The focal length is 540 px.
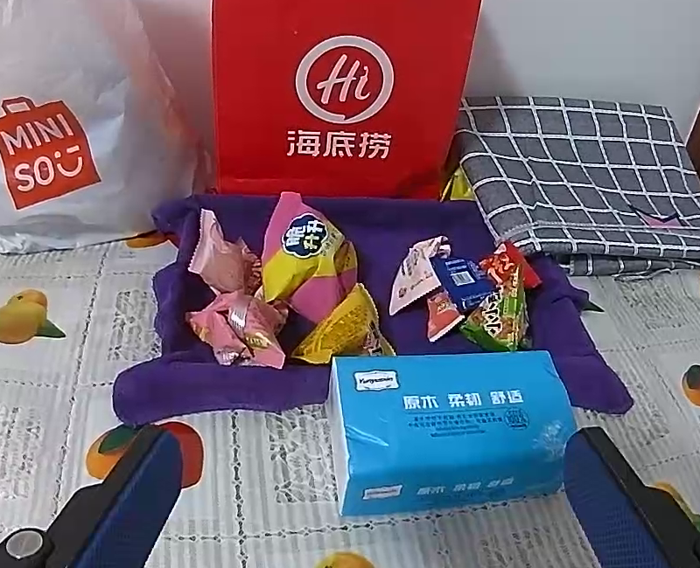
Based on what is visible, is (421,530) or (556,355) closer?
(421,530)

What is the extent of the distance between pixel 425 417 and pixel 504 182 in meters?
0.30

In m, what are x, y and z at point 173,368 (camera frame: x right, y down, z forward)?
(-0.118, 0.056, 0.345)

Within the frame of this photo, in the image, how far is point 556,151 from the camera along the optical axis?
58.3 cm

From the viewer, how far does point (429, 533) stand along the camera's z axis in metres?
0.32

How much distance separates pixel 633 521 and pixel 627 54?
67.8cm

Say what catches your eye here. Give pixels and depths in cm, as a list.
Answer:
- grey checked fabric (584, 183): 55.7 cm
- purple cloth (208, 389): 35.3 cm
- red paper bag (344, 65): 43.2 cm
- white Minisou bag (33, 92): 35.3 cm
- blue tissue box (449, 432): 30.5 cm
- fruit-print table cover (226, 520): 30.8 cm

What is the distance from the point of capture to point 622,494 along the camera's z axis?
0.277 ft

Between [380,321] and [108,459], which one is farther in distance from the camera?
[380,321]

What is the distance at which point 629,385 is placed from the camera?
0.42 meters

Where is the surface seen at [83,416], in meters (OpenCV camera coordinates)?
(-0.193, 0.095, 0.348)

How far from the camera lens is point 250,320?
34.8 centimetres

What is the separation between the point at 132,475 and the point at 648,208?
0.62 meters

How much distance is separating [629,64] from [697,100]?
0.17 meters

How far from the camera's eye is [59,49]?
33.3cm

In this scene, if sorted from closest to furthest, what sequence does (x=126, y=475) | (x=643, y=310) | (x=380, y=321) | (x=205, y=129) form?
(x=126, y=475), (x=380, y=321), (x=643, y=310), (x=205, y=129)

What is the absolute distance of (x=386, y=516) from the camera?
321mm

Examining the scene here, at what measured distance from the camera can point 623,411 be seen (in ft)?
1.29
